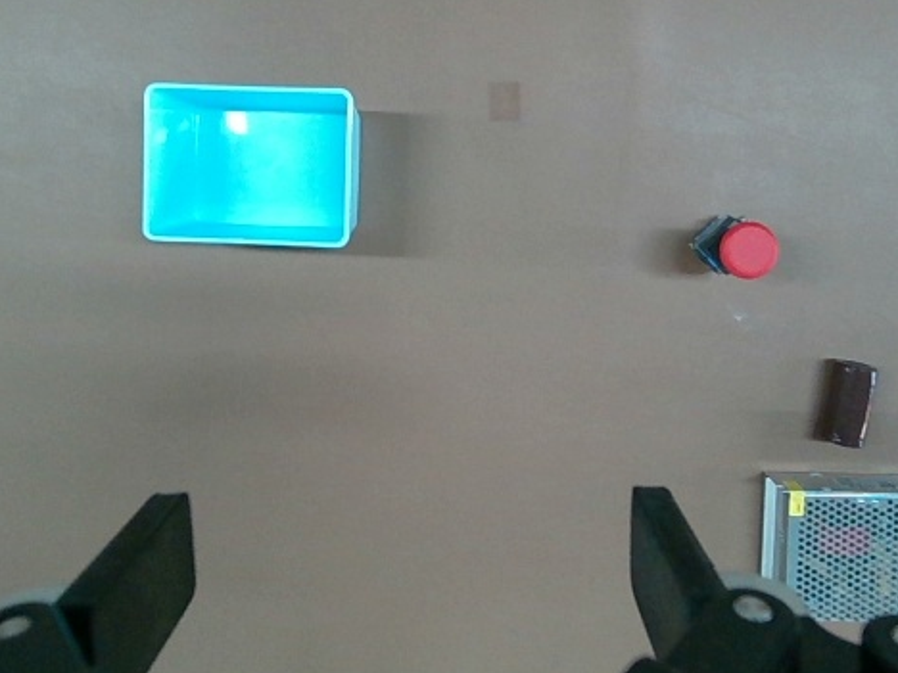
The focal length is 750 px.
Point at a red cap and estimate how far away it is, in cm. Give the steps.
Position in the image: (749, 248)
Endpoints: (720, 249), (778, 249)
Size in the image = 778 - 720 = 58 px
Physical size ≈ 3.9 cm
Depth = focal length × physical size / size in the image = 750 × 3.9 / 58 = 50.4 cm
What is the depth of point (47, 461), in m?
0.591
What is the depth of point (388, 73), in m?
0.569
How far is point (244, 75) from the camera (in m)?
0.572
